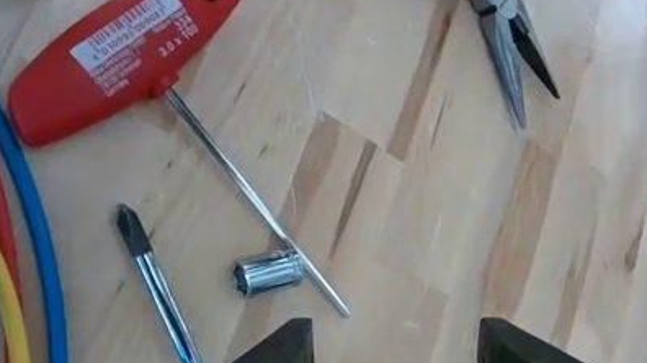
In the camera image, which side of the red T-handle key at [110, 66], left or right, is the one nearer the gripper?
right

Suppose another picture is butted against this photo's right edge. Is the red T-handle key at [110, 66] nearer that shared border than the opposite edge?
no

